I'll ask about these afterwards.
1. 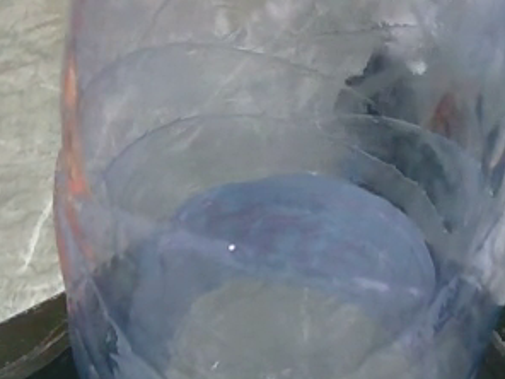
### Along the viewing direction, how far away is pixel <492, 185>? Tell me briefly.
Roughly 300 mm from the viewpoint.

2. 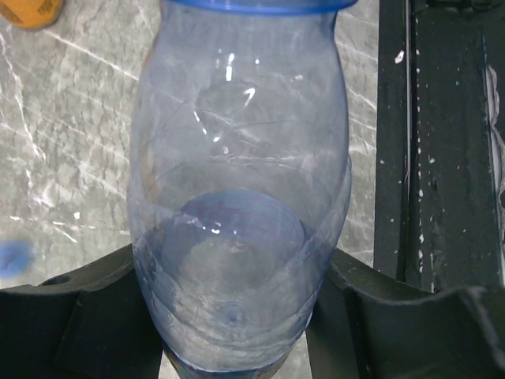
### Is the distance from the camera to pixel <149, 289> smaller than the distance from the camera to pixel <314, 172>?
Yes.

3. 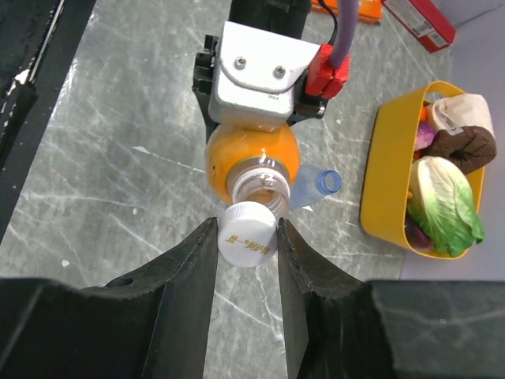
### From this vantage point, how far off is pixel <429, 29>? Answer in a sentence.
Pixel <429, 29> sits about 655 mm away.

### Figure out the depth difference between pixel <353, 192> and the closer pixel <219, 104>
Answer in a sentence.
My estimate is 466 mm.

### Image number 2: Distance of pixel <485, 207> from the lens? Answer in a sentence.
It's 254 mm away.

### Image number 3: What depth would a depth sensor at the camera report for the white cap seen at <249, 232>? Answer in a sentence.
The white cap seen at <249, 232> sits about 141 mm away.

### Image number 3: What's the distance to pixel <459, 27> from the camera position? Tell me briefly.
751 mm or so.

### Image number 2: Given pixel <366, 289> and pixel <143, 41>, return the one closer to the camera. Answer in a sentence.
It's pixel <366, 289>.

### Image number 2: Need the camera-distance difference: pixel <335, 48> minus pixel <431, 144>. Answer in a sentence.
Pixel <335, 48> is farther by 46 mm.

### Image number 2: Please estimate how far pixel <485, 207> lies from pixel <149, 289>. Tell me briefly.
Just about 278 mm.

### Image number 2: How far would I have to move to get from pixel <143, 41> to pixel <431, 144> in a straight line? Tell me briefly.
About 296 mm, straight-line.

